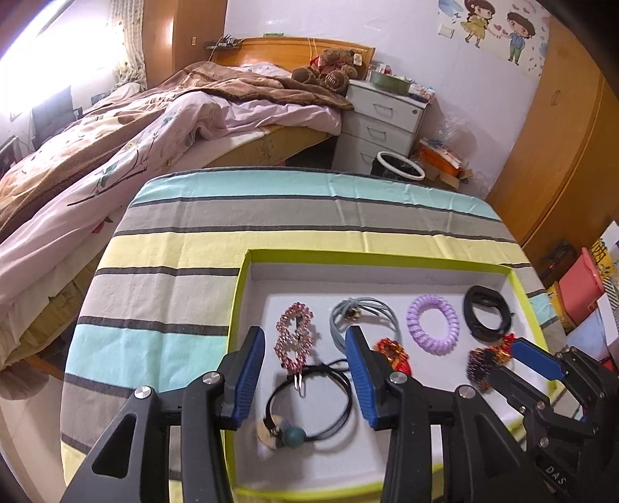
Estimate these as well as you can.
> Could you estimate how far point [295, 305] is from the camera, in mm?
166 mm
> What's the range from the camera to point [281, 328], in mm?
155 mm
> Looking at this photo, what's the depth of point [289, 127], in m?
0.803 m
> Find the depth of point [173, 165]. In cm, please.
49.2 cm
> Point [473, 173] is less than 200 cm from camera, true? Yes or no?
Yes
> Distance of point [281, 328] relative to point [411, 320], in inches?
3.9 in
